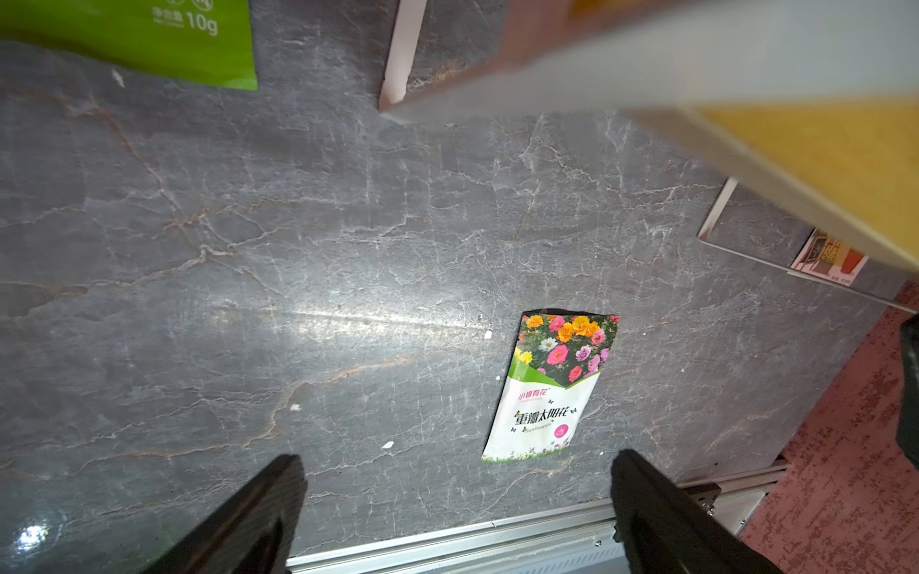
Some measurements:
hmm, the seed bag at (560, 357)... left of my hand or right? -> Right
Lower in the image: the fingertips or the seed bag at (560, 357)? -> The fingertips
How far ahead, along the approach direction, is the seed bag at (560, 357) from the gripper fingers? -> Approximately 158 millimetres
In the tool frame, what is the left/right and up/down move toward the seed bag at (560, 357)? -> Right 89 millimetres and down 88 millimetres
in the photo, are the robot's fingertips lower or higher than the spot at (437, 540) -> Higher
